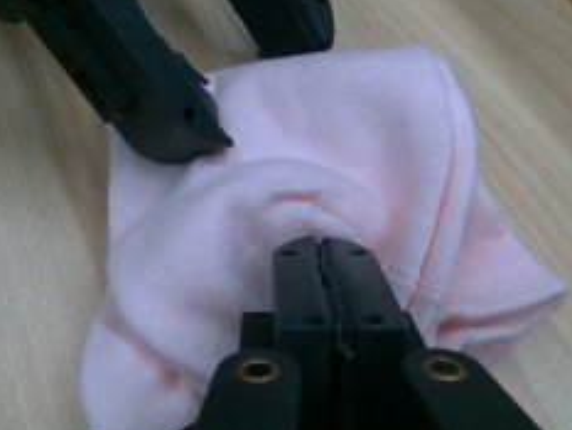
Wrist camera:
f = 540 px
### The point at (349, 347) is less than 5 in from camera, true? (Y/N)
Y

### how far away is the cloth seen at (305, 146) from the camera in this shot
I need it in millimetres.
It's 109 mm away.

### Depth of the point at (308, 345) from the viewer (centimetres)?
I'd say 7 cm.

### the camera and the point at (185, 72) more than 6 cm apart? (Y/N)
Y

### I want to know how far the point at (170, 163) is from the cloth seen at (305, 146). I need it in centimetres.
Close to 3 cm.

